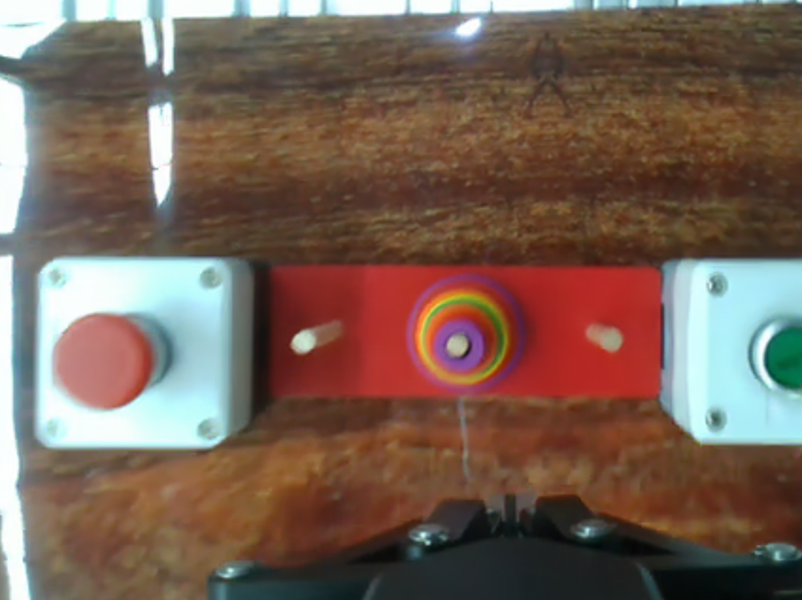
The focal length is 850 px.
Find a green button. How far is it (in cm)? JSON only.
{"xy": [795, 357], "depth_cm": 31.7}
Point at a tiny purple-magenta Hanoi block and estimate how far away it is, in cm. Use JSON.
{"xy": [459, 325], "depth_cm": 33.1}
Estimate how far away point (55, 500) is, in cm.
39.3
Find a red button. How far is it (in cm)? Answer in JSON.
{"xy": [106, 359], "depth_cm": 29.8}
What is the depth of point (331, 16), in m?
0.397
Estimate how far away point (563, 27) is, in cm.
40.0
